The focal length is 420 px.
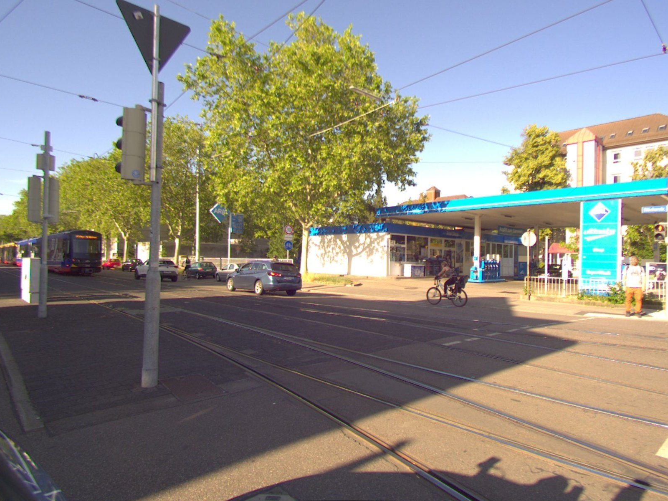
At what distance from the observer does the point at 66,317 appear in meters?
10.6

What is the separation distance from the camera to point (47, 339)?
7.67m

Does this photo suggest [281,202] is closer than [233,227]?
Yes

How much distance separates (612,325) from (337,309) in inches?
288

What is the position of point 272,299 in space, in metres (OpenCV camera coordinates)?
(-2.37, 1.83, 16.23)

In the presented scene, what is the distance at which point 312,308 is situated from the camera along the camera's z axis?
1311cm

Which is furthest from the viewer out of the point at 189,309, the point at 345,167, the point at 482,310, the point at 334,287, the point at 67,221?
the point at 67,221

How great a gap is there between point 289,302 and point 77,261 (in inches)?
914

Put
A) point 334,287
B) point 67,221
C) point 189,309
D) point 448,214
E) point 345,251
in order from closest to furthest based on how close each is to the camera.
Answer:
1. point 189,309
2. point 334,287
3. point 448,214
4. point 345,251
5. point 67,221

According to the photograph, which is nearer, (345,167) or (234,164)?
(345,167)

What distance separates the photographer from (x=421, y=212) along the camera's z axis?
1082 inches

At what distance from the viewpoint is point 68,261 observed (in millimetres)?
31056

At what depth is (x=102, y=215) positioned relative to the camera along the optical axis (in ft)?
180

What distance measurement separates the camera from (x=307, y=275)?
16891 mm

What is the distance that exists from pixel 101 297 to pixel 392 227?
19730 mm

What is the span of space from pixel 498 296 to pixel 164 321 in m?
14.8

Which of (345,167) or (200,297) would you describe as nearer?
(200,297)

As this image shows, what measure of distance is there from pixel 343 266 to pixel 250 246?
3417cm

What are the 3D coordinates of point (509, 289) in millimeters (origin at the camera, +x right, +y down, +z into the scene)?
(9817, 2109, 22867)

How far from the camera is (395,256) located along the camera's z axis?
101 ft

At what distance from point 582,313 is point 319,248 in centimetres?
2443

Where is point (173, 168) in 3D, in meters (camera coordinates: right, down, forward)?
(-14.26, -7.13, 37.78)

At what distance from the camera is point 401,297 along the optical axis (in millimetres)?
19403
